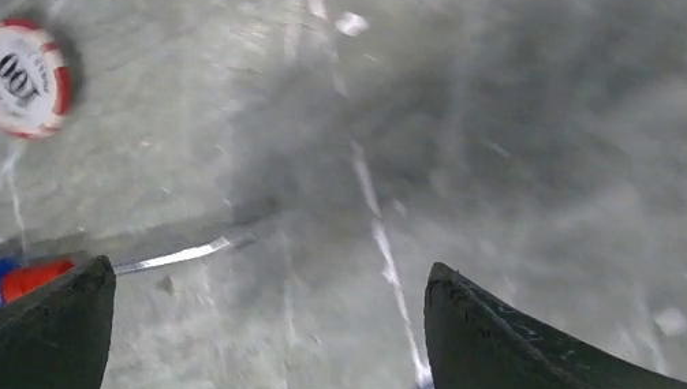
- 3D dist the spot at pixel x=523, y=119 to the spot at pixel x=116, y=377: 182 mm
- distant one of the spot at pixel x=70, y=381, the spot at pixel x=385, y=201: the spot at pixel x=385, y=201
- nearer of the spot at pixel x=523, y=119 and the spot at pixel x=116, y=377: the spot at pixel x=523, y=119
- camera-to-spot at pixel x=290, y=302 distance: 213 mm
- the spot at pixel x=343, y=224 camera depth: 203 mm
